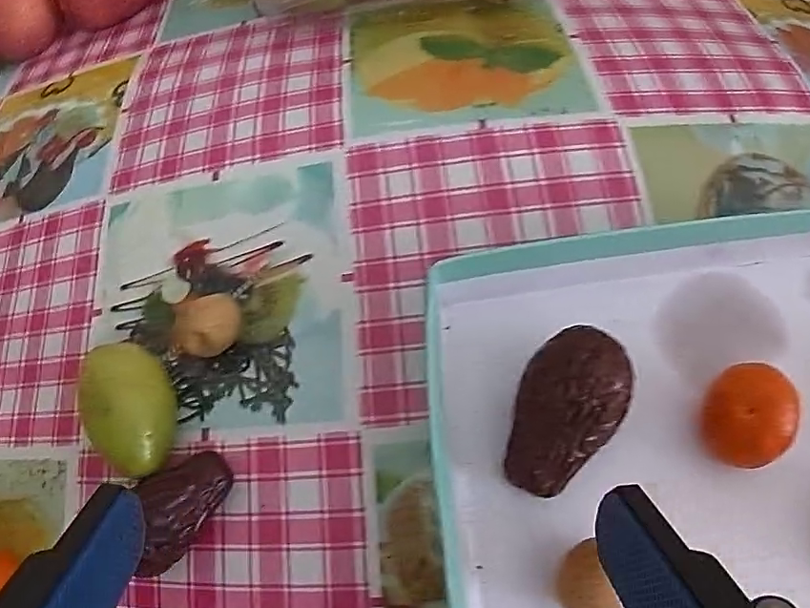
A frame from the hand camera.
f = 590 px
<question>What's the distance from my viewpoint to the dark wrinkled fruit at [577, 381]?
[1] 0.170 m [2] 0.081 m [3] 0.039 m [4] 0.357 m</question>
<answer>1</answer>
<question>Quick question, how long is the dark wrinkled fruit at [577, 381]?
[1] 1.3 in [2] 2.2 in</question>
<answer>2</answer>
